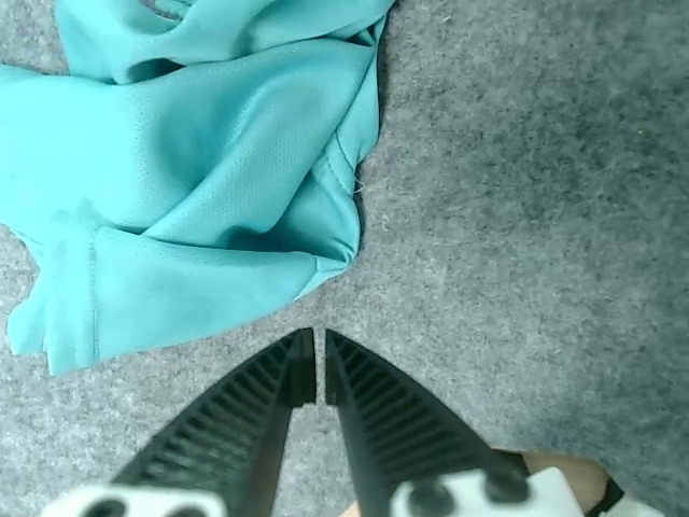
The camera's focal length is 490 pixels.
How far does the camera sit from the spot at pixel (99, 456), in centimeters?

22.2 cm

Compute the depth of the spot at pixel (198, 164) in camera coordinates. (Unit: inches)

6.1 in

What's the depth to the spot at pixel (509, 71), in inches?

6.8 in

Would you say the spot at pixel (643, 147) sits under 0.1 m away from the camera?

no

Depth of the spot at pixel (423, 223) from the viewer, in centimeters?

18.5 cm

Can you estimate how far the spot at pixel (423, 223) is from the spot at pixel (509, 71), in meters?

0.061 m

